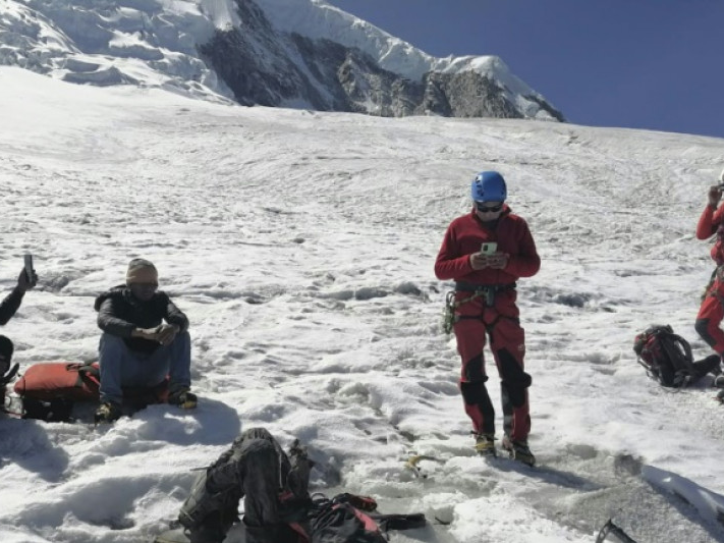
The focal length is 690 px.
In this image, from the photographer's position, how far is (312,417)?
19.0 ft

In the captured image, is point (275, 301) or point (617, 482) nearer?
point (617, 482)

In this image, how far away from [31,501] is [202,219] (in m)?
12.7

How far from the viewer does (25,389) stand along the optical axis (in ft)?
18.3

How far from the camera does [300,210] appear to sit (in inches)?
757

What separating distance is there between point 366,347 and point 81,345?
3191mm

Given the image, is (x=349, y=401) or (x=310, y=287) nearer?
(x=349, y=401)

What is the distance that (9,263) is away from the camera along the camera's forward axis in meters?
10.7

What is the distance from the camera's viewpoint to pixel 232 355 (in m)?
7.57

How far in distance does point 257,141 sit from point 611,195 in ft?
48.0

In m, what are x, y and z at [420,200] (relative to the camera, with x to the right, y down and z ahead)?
(1.76, -2.17, 21.01)

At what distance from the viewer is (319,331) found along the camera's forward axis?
28.6ft

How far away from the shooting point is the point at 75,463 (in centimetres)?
473

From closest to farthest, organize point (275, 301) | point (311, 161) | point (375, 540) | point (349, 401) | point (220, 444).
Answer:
point (375, 540), point (220, 444), point (349, 401), point (275, 301), point (311, 161)

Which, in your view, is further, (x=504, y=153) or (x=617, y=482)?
(x=504, y=153)

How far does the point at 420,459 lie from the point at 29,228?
425 inches

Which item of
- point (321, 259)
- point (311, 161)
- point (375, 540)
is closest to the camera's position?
point (375, 540)

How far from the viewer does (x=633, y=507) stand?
4.55 m

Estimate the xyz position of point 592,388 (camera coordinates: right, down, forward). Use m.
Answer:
(2.38, 1.21, 7.21)

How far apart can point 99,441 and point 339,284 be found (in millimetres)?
6602

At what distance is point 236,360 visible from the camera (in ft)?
24.5

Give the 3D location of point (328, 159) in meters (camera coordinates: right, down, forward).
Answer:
(-1.29, -4.27, 26.13)

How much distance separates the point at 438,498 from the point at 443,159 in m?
22.9
